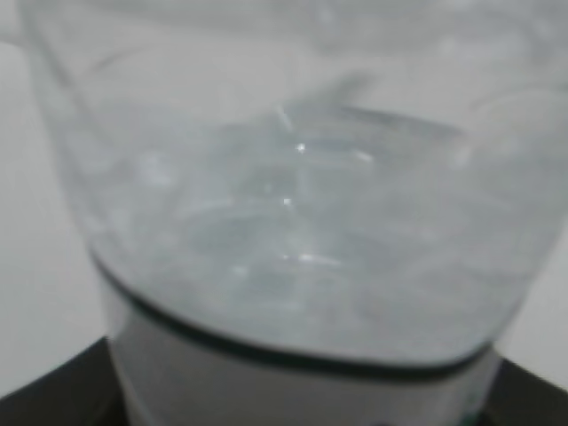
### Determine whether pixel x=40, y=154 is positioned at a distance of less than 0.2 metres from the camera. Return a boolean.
false

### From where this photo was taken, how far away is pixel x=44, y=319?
0.234 metres

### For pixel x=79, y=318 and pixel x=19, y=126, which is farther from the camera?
pixel x=19, y=126

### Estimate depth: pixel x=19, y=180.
0.316 metres

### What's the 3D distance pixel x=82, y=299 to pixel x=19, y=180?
0.126 metres

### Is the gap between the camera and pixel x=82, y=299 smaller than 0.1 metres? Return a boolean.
false

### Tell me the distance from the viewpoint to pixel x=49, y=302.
0.242 metres

